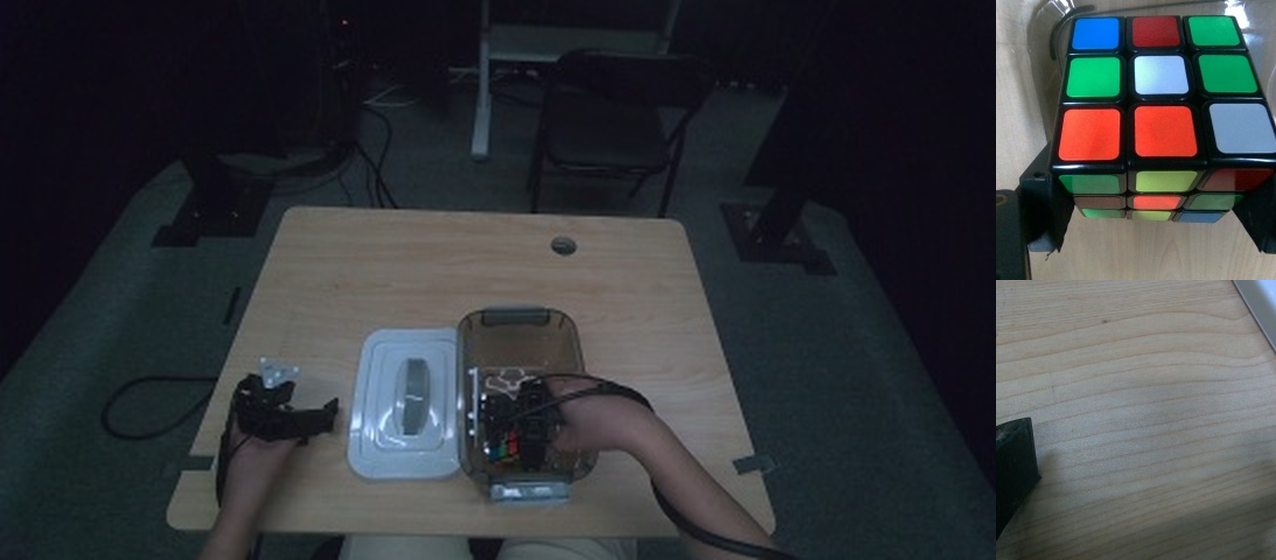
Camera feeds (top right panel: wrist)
distance camera to the cube at x=1158, y=124 = 7.2 cm.
the surface at x=1273, y=91 camera depth = 14.8 cm.
distance between the surface at x=1199, y=55 and the cube at x=1158, y=124 = 3.0 cm.
the surface at x=1038, y=56 z-depth = 13.0 cm.
camera-to-surface at x=1062, y=161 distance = 6.7 cm.
the surface at x=1199, y=55 z distance from camera = 8.4 cm.
lens-to-surface at x=1047, y=225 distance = 7.2 cm.
